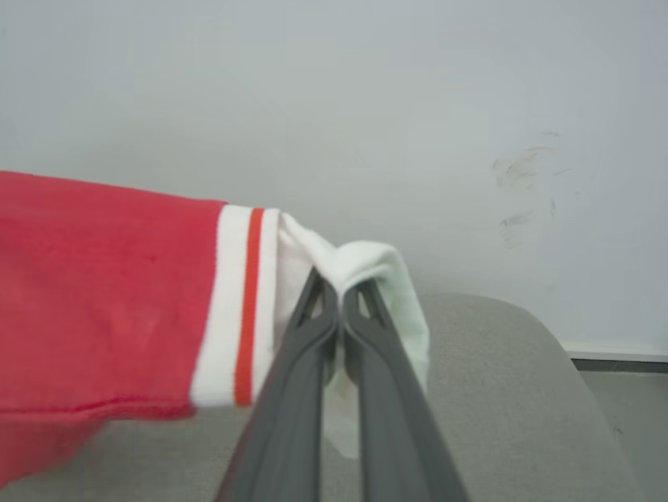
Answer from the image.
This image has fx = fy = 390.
[request] When you look at this picture and think about how far things are from the camera, which would you say is nearer, the spot at (416, 212) or the spot at (220, 441)?
[reply] the spot at (220, 441)
[request] The spot at (175, 496) from the spot at (575, 408), distance? A rough figure will do.
[reply] Somewhere around 37 centimetres.
[request] Need depth of the spot at (61, 487) from the camera. A rough figure will do.
[reply] Roughly 28 centimetres from the viewpoint.
[request] distance camera the spot at (175, 496)
A rough figure will do.
[reply] It's about 28 centimetres away.
[request] Please compare the spot at (548, 484) and the spot at (575, 408) and say which is nearer to the camera.
[reply] That would be the spot at (548, 484).
